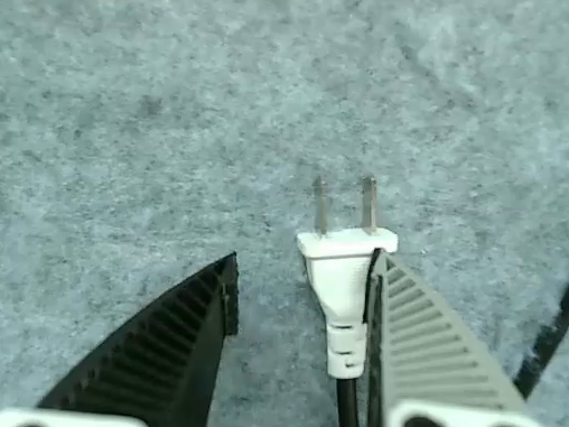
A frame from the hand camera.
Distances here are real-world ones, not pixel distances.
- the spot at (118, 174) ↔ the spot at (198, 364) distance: 6 cm.
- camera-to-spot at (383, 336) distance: 10 cm.
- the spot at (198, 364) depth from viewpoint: 10 cm.
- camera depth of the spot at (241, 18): 12 cm.
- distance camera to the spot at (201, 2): 12 cm.
